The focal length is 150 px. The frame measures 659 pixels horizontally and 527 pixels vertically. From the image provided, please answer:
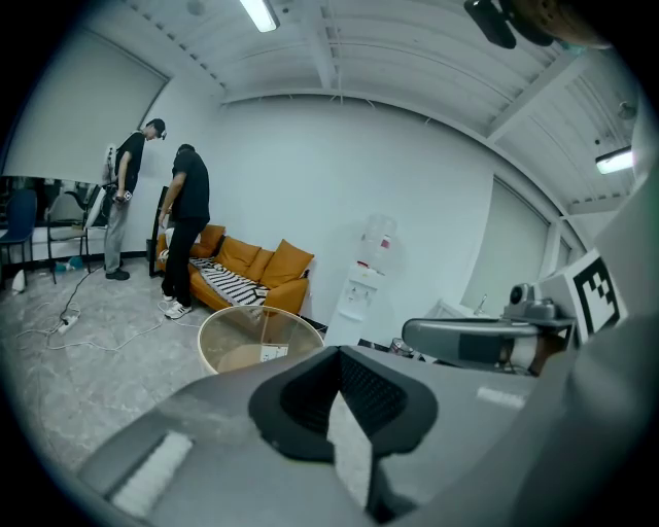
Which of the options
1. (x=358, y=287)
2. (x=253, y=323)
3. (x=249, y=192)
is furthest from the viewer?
(x=249, y=192)

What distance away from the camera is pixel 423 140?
1208 millimetres

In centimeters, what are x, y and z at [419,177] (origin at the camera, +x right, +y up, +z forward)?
(83.7, 84.5, 126.5)

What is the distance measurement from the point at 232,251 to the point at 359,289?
4.345 ft

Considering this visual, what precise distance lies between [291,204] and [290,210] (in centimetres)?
6.6

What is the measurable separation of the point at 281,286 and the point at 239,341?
46.1 centimetres

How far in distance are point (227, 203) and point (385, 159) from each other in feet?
6.182

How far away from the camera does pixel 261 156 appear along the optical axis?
1.526 meters

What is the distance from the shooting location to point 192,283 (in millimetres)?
1060

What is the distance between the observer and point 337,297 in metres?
1.513

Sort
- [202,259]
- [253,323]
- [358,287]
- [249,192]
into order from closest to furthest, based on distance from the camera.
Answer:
1. [253,323]
2. [358,287]
3. [202,259]
4. [249,192]

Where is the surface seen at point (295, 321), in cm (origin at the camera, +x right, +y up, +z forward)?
(-22.8, -34.6, 90.4)

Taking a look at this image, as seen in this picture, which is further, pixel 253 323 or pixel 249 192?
pixel 249 192

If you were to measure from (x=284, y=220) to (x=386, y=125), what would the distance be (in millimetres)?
1500

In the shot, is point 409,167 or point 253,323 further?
point 409,167

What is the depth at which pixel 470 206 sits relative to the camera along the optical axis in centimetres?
119.4

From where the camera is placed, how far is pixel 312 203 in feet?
4.822

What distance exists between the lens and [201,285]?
1.043 m

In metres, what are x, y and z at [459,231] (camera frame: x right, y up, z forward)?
(1.231, 0.331, 1.241)

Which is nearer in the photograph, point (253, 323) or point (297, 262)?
point (253, 323)

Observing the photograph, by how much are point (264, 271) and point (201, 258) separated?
0.715 metres

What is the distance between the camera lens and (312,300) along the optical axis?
5.120 ft

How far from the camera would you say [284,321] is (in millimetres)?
921
